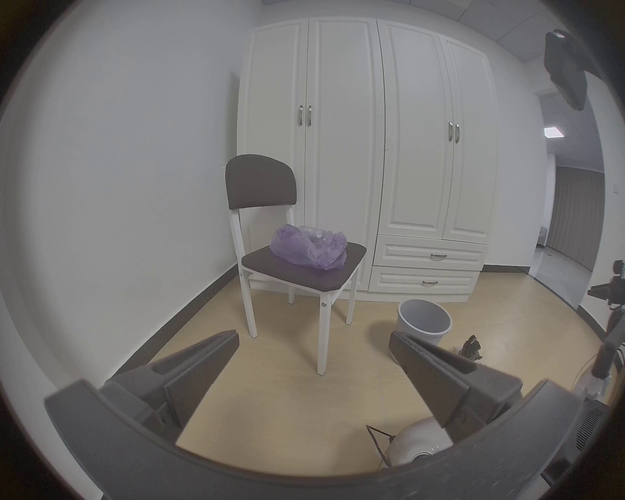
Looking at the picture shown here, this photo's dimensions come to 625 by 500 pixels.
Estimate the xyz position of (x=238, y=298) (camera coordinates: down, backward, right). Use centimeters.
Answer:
(31.8, -104.2, -49.1)

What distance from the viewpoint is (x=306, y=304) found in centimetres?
102.0

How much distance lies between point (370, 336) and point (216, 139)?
4.842ft

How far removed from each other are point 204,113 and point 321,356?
1395 mm

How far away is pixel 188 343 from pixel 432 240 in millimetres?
1413

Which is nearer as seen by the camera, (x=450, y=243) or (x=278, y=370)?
(x=278, y=370)

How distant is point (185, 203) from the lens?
30.15 inches

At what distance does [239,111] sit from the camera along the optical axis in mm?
741

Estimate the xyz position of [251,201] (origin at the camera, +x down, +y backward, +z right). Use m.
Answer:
(-0.180, -0.585, -0.223)

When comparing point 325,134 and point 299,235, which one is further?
point 325,134

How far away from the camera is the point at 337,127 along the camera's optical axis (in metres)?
0.72

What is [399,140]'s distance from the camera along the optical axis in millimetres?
693

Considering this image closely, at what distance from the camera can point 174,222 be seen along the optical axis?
28.03 inches

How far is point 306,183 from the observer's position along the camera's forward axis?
84.4cm

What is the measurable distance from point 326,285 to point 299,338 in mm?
492

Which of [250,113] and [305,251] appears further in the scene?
[250,113]

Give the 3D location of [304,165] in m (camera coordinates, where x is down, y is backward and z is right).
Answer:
(-0.440, -0.811, -0.037)

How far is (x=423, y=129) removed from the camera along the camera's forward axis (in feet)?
2.12

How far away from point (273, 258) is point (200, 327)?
0.65 metres

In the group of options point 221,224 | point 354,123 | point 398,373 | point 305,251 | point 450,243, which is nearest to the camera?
point 305,251

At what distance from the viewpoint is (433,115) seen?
60.6cm

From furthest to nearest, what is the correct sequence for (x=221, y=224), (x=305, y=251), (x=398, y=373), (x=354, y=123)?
(x=221, y=224) > (x=354, y=123) > (x=398, y=373) > (x=305, y=251)

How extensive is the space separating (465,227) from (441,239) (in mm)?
178
